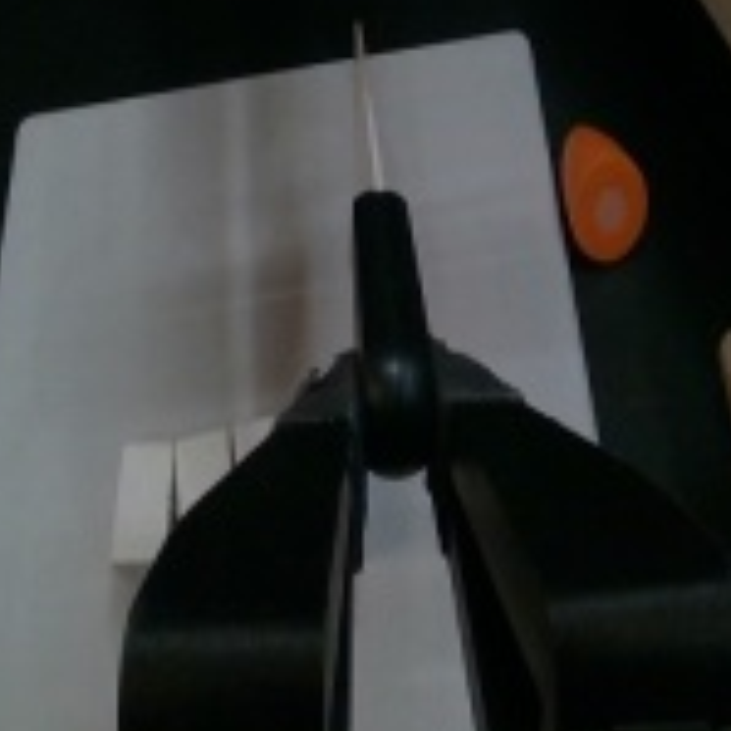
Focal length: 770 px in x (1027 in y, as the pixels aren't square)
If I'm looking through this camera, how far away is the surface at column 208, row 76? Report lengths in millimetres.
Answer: 406mm
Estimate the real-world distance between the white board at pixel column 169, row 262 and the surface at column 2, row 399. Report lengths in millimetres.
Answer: 89mm
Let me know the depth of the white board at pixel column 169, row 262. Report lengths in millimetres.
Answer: 368mm
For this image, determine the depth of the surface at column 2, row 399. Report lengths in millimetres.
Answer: 353mm
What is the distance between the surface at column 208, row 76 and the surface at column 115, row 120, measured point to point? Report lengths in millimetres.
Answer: 53mm
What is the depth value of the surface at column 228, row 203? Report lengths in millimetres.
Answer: 374mm
